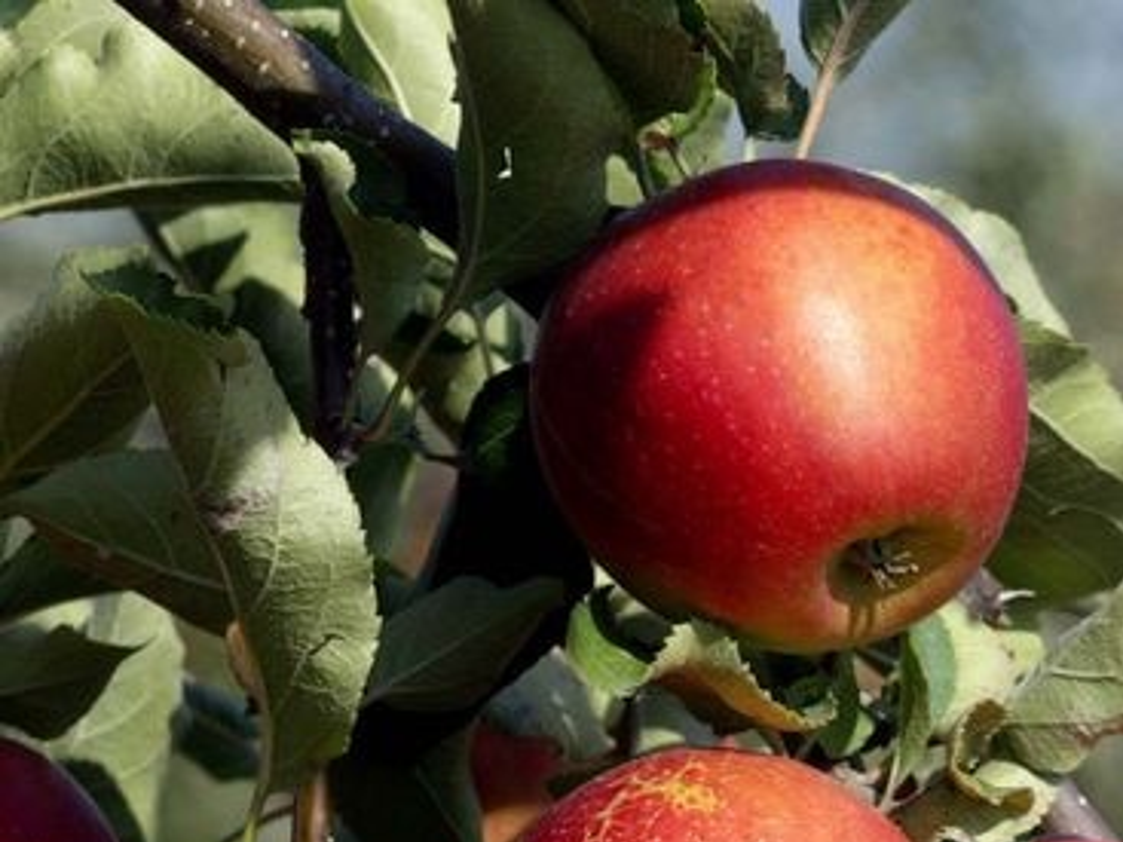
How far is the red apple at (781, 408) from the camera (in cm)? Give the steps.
Endpoints: (531, 405), (1030, 405)
Real size ≈ 7.4 cm
Size in pixels = 1030 − 531 = 499 px
Focal length ≈ 6420 px
Distance = focal length × real size ÷ size in pixels = 6420 × 7.4 ÷ 499 = 95.2 cm
